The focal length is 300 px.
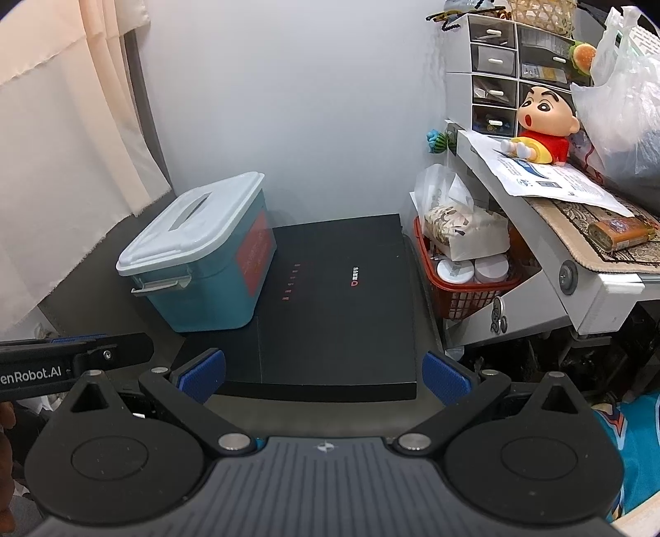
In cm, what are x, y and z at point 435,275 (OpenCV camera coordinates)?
(14.6, -0.6, 39.1)

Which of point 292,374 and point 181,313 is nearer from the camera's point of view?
point 292,374

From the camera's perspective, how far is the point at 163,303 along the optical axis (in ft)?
1.40

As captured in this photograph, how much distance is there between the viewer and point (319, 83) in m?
0.49

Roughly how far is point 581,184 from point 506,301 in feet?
0.44

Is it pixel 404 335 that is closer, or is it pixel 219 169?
pixel 404 335

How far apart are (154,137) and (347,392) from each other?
0.67 m

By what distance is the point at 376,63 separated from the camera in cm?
45.4

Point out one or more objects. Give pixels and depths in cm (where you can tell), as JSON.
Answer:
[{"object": "flat black box", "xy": [334, 306], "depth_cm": 45.5}, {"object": "curtain", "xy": [62, 124]}, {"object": "slanted white desk", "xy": [532, 231], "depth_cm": 19.5}, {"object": "brown packet", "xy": [623, 231]}, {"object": "red basket", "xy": [466, 289], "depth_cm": 36.9}, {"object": "white plastic bag", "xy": [623, 115]}]

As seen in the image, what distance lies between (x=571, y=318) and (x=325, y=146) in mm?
545

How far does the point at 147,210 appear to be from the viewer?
503 millimetres

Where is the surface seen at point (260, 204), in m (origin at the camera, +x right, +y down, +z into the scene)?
(-0.115, -0.132, 0.520)

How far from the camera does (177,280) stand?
37.5 centimetres

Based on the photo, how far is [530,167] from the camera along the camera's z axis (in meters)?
0.22

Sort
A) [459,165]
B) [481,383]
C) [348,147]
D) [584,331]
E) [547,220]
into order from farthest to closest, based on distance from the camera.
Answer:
[348,147] > [459,165] > [547,220] > [584,331] > [481,383]

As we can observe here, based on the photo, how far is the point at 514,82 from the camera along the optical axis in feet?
1.00

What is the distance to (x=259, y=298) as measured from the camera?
50.4 cm

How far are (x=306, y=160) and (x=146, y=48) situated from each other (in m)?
0.48
